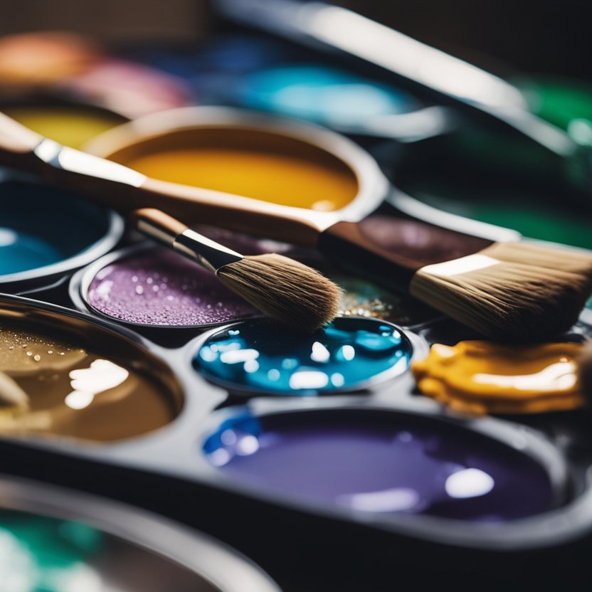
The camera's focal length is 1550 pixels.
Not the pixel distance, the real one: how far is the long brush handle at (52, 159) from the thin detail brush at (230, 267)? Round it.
5 centimeters

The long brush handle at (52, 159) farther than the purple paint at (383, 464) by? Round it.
6 centimeters

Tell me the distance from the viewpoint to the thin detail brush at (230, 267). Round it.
25 centimeters

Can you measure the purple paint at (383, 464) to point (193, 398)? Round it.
3 centimeters

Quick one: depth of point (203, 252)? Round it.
25 centimeters

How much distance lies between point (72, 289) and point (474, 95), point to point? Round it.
11 centimeters

